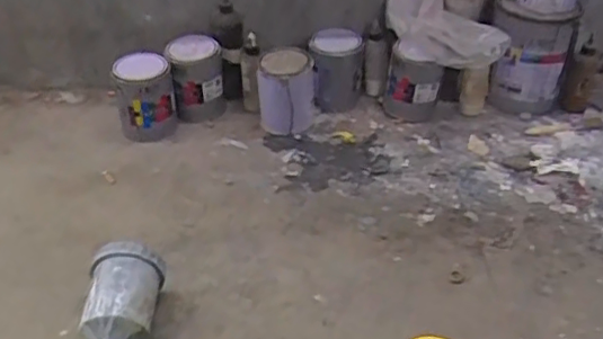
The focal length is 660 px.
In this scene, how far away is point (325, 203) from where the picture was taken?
42.82 inches

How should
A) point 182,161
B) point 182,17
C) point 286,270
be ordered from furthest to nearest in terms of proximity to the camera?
1. point 182,17
2. point 182,161
3. point 286,270

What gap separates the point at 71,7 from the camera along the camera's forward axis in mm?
1297

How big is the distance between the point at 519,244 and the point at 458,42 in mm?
391

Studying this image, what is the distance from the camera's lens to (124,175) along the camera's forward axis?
1139 mm

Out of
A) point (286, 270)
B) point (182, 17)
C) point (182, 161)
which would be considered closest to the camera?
point (286, 270)

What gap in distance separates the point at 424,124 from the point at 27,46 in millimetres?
822

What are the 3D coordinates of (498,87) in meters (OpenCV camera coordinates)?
(0.388, -0.162, 1.291)

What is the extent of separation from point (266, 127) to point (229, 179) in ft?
0.616

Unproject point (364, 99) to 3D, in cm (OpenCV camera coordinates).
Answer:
(12.4, -13.7, 129.0)

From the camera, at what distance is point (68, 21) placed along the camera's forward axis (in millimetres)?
1313

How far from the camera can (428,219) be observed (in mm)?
1072

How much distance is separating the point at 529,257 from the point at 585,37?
0.545m

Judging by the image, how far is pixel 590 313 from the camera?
0.900 metres

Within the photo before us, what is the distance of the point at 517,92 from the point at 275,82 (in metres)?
0.482

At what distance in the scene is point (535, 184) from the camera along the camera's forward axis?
1.125 meters

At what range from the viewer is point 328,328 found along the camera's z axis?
88.1cm

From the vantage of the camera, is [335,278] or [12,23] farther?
[12,23]

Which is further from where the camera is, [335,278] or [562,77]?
[562,77]

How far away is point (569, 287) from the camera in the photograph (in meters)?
0.943

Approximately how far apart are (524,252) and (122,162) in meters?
0.681

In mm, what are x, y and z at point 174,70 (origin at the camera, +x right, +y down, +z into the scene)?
(-237, -185, 1232)

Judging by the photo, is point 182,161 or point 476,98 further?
point 476,98
